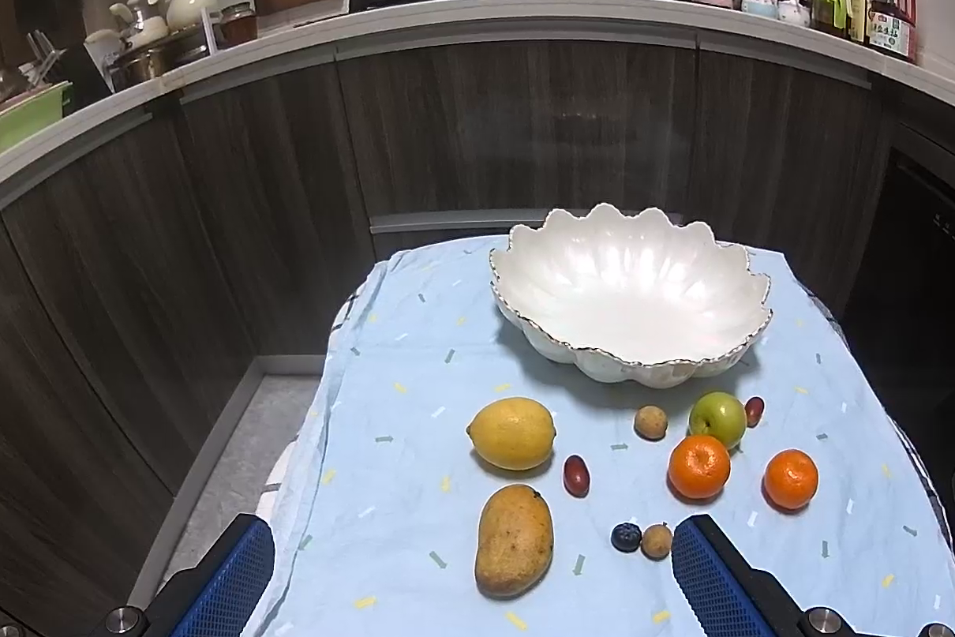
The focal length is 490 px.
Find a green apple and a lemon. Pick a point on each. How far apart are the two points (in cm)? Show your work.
Green apple: at (717, 415), depth: about 33.6 cm
Lemon: at (511, 433), depth: about 33.8 cm
Gap across the image: about 15.9 cm
Depth gap = 33.8 - 33.6 = 0.2 cm
Total distance = sqrt(gap across the image^2 + depth gap^2) = sqrt(15.9^2 + 0.2^2) = 15.9 cm
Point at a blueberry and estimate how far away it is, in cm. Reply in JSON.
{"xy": [625, 536], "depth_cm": 30.1}
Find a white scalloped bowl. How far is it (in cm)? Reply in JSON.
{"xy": [642, 297], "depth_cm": 50.8}
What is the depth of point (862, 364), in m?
0.739
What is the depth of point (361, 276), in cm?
95.5
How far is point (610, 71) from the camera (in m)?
0.625
